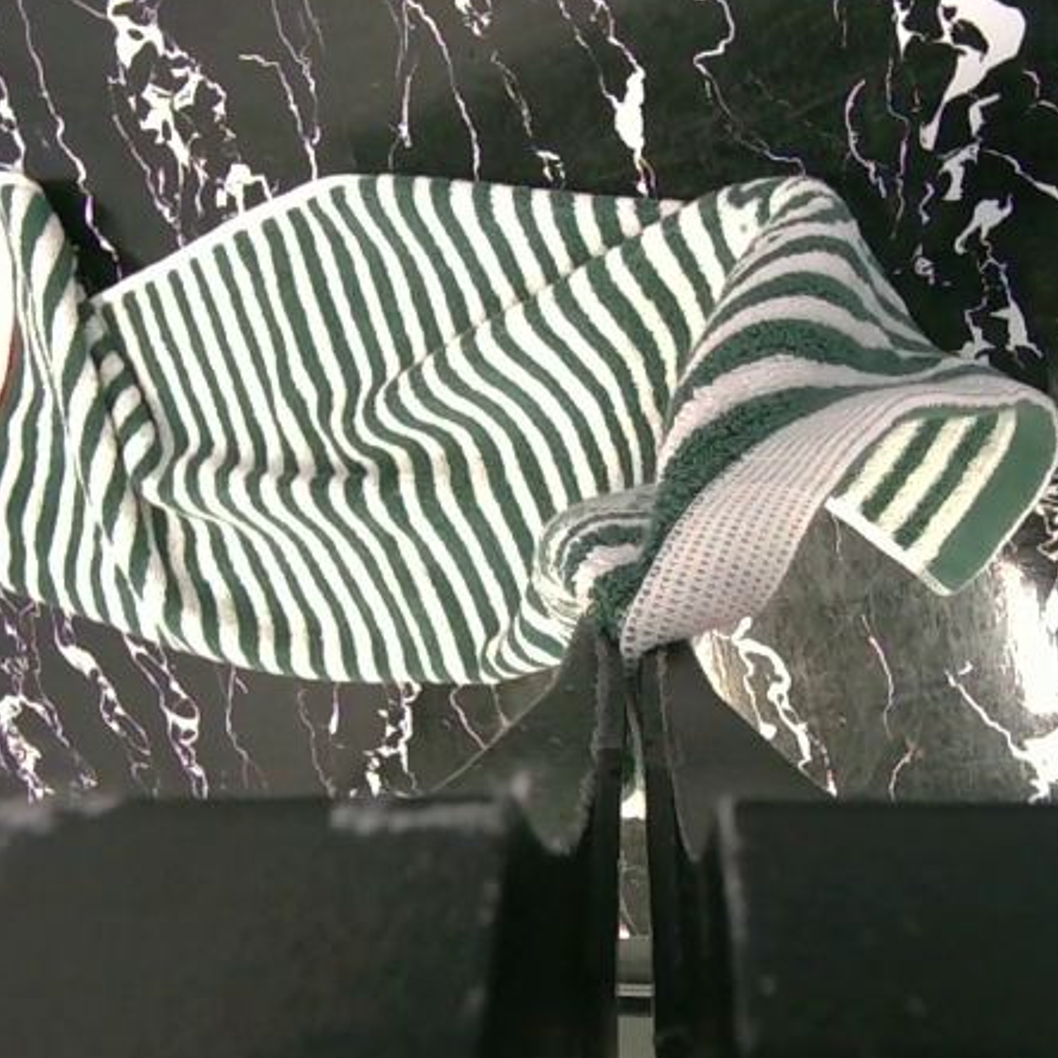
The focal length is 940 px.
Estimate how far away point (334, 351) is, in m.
0.415
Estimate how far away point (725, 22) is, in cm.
33.4
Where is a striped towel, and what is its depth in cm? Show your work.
Location: (406, 425)
Edges: (464, 680), (467, 185)
Size in pixels = sqrt((467 - 464)**2 + (680 - 185)**2) = 495 px
Real size ~ 21.8 cm
Depth = focal length * real size / size in pixels = 940 * 21.8 / 495 = 41.4 cm
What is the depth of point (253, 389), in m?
0.436
